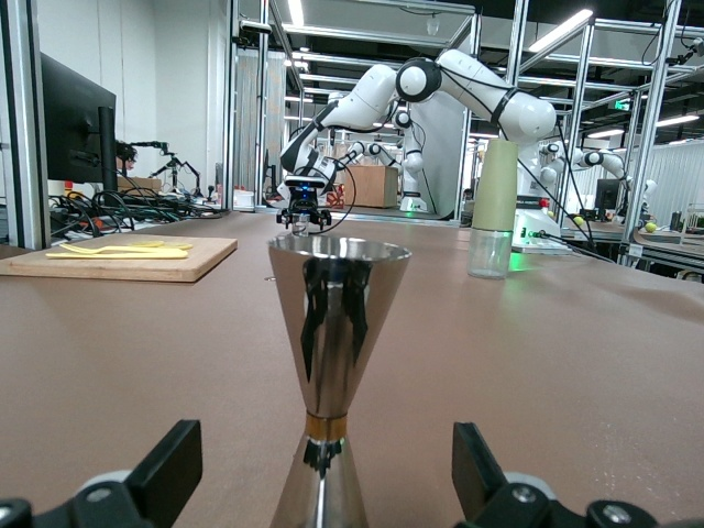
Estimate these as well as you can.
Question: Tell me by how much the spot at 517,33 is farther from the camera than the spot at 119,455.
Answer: 152 centimeters.

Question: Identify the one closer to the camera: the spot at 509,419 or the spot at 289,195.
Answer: The spot at 509,419.

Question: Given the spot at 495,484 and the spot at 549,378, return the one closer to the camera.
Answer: The spot at 495,484.

